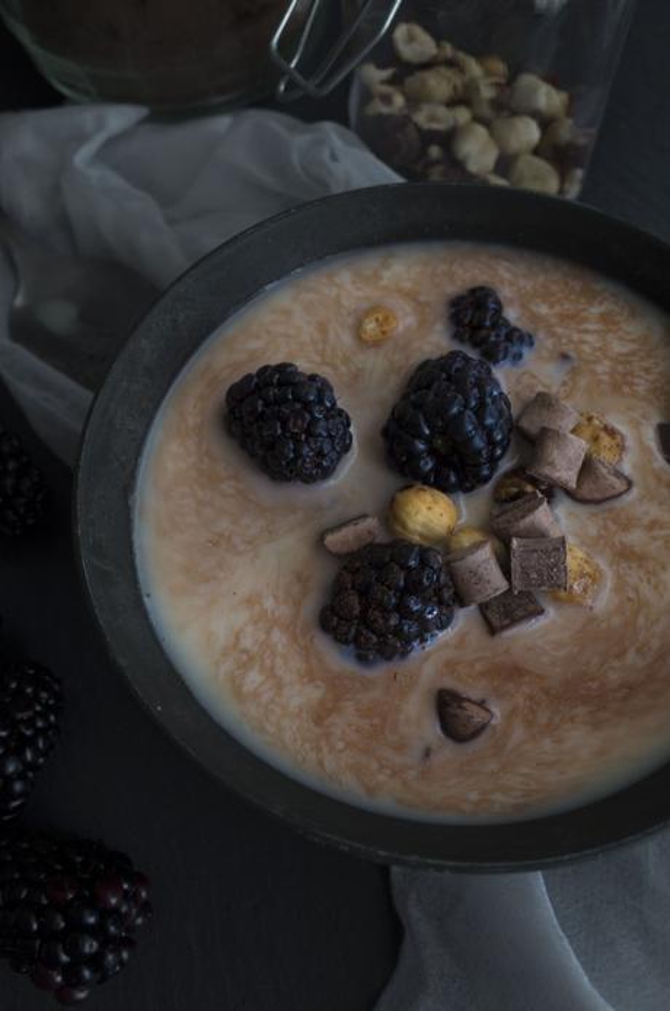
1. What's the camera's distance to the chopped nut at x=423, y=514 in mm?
roughly 362 mm
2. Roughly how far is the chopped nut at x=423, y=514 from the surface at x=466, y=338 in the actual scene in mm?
roughly 47 mm
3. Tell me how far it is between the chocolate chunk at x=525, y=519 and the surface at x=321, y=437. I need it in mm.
roughly 43 mm
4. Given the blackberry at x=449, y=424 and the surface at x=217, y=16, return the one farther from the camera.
the surface at x=217, y=16
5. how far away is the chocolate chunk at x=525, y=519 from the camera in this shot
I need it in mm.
roughly 359 mm
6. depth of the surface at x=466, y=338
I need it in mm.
roughly 389 mm
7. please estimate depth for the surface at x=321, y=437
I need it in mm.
roughly 362 mm
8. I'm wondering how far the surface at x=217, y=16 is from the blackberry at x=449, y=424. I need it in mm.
roughly 127 mm
